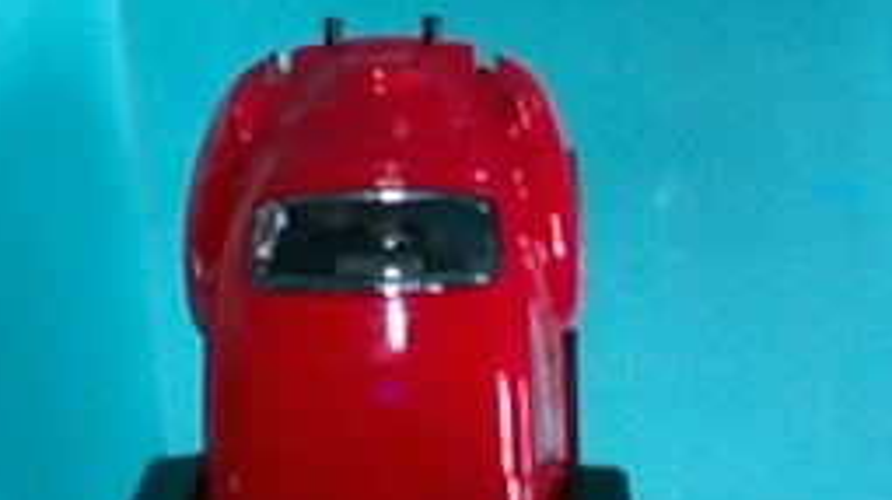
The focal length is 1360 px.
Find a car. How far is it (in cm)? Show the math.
Location: (386, 183)
Edge pixels: (204, 451), (575, 451)
Apparent size = 575 − 204 = 371 px
True size ≈ 3.9 cm
Depth = focal length × true size / apparent size = 1360 × 3.9 / 371 = 14.3 cm
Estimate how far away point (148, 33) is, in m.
0.232
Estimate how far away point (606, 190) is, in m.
0.210
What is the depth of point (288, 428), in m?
0.135
